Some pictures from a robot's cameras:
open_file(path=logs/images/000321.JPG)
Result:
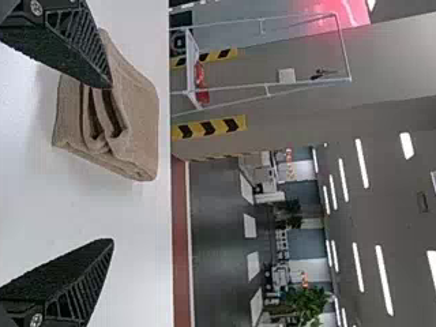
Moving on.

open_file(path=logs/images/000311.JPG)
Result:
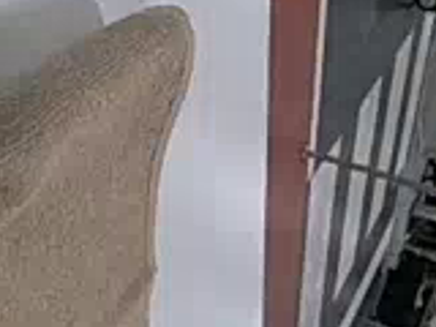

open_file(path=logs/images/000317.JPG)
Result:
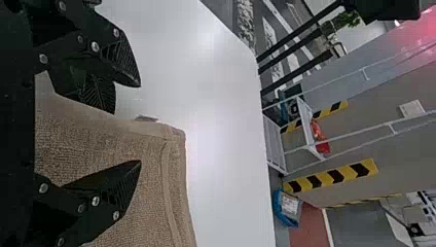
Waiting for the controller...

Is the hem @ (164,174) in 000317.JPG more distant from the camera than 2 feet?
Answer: No.
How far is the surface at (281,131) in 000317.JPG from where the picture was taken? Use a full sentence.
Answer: Looking through the camera, the surface at (281,131) in 000317.JPG is about 8.1 feet away.
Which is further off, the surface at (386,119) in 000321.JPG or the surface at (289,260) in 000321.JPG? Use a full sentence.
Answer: Between the surface at (386,119) in 000321.JPG and the surface at (289,260) in 000321.JPG, the more distant from the lens is the surface at (289,260) in 000321.JPG.
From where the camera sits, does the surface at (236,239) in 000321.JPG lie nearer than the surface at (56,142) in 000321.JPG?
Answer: No.
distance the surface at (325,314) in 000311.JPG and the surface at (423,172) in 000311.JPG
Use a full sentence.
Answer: Going straight from the surface at (325,314) in 000311.JPG to the surface at (423,172) in 000311.JPG covers 11.8 feet.
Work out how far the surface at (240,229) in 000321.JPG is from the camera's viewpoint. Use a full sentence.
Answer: The distance between the lens and the surface at (240,229) in 000321.JPG is 20.0 feet.
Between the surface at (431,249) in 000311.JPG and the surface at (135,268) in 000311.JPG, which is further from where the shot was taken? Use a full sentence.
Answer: Seen from the camera, of the surface at (135,268) in 000311.JPG and the surface at (431,249) in 000311.JPG the further one is the surface at (431,249) in 000311.JPG.
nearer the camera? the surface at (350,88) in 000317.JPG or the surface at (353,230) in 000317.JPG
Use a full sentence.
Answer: Of the two, the surface at (350,88) in 000317.JPG and the surface at (353,230) in 000317.JPG, the one nearest the camera is the surface at (350,88) in 000317.JPG.
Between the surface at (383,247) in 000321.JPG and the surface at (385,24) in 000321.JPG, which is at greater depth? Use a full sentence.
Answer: Comparing the surface at (383,247) in 000321.JPG with the surface at (385,24) in 000321.JPG, the object at greater depth is the surface at (383,247) in 000321.JPG.
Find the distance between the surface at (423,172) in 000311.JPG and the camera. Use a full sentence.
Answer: From the lens, the surface at (423,172) in 000311.JPG is about 27.7 feet away.
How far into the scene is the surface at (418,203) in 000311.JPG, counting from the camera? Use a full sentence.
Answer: The distance between the lens and the surface at (418,203) in 000311.JPG is 28.1 feet.
